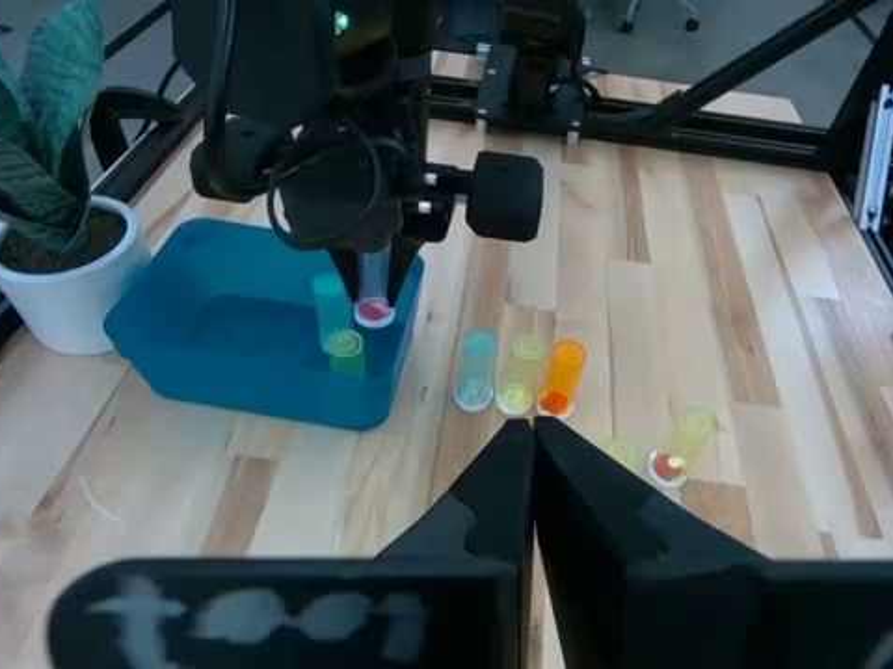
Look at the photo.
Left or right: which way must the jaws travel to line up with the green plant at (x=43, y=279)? Left.
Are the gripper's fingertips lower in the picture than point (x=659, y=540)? No.
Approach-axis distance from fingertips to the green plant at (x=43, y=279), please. 26.9 cm.
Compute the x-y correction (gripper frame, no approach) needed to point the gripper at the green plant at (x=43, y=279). 28.8 cm left and 3.7 cm down.
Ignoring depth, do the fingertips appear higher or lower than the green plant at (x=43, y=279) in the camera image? Lower.
